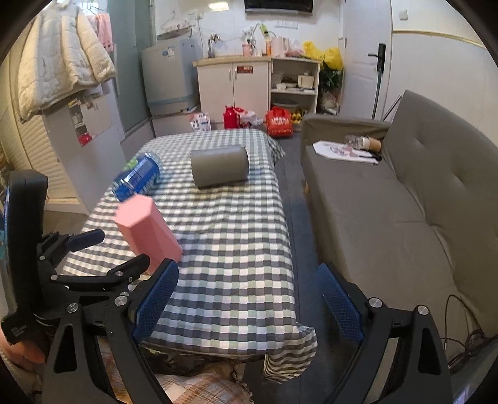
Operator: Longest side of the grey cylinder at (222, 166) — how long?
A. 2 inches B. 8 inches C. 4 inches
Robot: C
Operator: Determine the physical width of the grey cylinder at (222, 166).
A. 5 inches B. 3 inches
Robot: B
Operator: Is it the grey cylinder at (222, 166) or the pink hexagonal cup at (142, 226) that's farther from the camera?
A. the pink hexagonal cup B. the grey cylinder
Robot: B
